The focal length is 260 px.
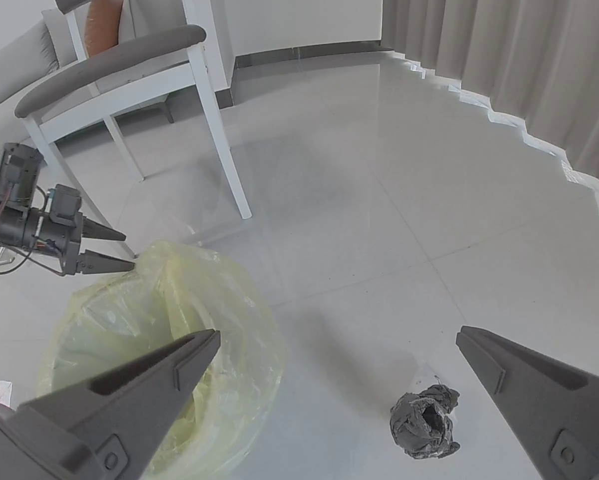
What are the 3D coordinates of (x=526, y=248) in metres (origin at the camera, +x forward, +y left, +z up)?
(0.482, -0.541, -0.039)

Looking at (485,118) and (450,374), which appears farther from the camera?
(485,118)

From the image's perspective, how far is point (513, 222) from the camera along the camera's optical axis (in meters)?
0.535

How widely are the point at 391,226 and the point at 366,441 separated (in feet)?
1.458

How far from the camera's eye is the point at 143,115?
1.301 metres

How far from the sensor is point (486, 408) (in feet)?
1.069

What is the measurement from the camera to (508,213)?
0.554 meters

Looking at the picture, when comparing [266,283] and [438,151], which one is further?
[438,151]

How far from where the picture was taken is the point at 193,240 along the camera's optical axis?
655 millimetres

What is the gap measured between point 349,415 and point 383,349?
126mm

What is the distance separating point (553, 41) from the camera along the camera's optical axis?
1.500 ft

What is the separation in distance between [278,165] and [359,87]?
0.764 metres

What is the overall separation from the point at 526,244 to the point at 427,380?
41.8cm

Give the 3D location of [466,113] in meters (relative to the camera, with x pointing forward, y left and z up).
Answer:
(0.912, -0.734, 0.550)

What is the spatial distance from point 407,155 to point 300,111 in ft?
1.766

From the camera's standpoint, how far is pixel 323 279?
53.3 centimetres

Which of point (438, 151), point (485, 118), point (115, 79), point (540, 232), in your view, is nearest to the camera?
point (115, 79)

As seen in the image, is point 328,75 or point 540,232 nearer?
point 540,232

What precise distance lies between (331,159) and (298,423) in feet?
2.278

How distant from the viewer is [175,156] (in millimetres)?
926

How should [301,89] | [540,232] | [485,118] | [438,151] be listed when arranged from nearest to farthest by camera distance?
[540,232], [438,151], [485,118], [301,89]

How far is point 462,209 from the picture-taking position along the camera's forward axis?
58.8cm

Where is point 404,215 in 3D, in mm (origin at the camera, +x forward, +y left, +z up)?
(607, -259, 57)
